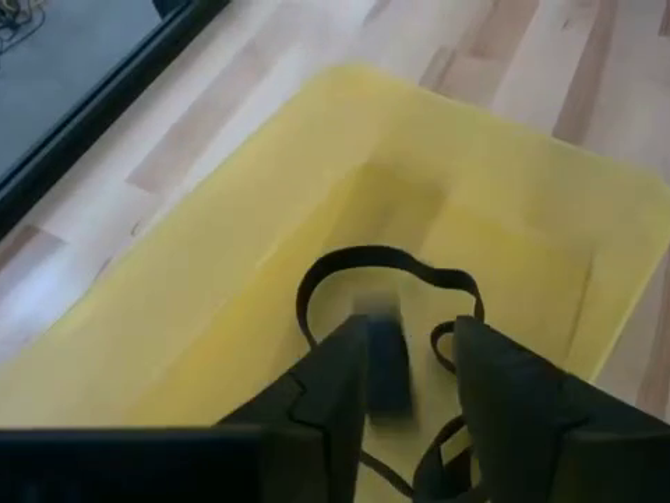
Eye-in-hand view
Q: 77 millimetres forward along the gripper axis — would that still leave it short of the translucent yellow bin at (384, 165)? Return a boolean.
A: true
Q: Robot, how far up or down in your own frame do you need to shift to line up with the translucent yellow bin, in millimeters?
A: up by 11 millimetres
